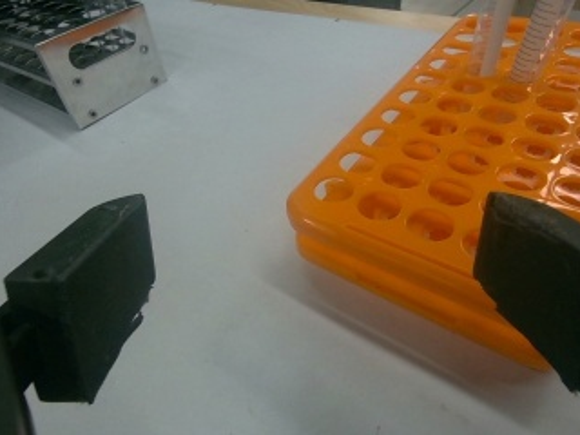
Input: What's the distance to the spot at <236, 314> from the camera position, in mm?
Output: 195 mm
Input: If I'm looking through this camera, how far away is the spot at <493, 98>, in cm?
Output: 21.6 cm
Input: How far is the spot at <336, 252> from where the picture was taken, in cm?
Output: 17.7 cm
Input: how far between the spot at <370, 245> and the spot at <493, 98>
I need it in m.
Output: 0.125 m
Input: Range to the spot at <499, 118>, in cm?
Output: 21.1 cm
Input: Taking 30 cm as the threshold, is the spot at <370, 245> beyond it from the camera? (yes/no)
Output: no
